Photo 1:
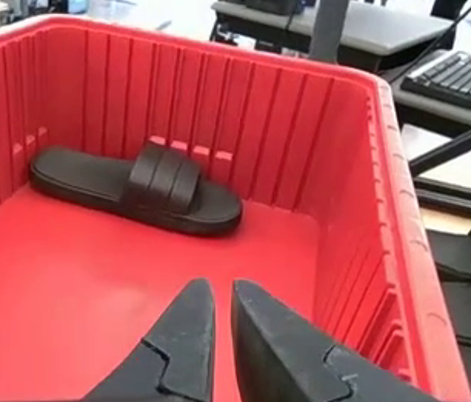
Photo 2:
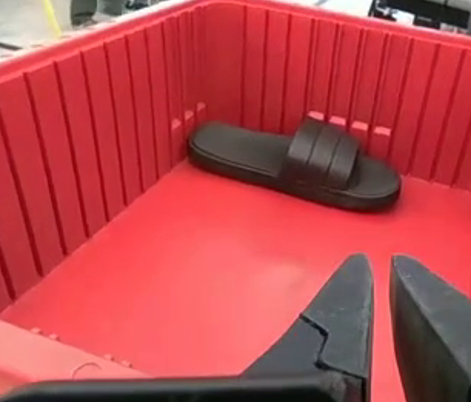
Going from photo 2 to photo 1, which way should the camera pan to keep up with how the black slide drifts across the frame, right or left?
Left
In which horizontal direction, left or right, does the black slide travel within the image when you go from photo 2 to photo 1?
Left
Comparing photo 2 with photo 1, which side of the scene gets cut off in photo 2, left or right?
Right
